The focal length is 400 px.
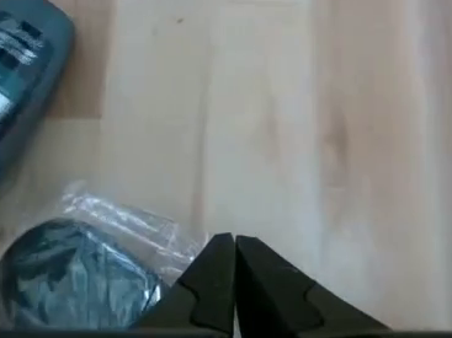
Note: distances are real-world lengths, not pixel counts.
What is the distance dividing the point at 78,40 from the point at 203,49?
2.20 inches

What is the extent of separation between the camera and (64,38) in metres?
0.158

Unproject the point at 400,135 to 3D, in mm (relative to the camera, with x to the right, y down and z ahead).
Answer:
(67, -13, 159)

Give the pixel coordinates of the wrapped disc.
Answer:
(75, 291)

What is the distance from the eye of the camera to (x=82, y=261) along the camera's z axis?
0.458 ft

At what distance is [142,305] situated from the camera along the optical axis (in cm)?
13.6

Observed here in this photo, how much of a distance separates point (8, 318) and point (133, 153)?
76 mm

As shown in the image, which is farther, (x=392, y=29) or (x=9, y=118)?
(x=392, y=29)

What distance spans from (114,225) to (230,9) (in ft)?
0.347

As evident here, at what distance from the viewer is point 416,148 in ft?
0.518

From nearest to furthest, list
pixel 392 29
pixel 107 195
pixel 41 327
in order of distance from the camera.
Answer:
1. pixel 41 327
2. pixel 107 195
3. pixel 392 29

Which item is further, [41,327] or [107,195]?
[107,195]

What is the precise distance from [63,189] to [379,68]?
0.136 meters

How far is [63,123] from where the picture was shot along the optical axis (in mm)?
161

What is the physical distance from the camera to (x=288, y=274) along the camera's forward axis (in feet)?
0.260

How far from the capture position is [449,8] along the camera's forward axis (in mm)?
176

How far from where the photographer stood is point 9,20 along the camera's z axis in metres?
0.144

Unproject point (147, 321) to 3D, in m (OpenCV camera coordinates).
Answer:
(-0.012, 0.023, 0.060)
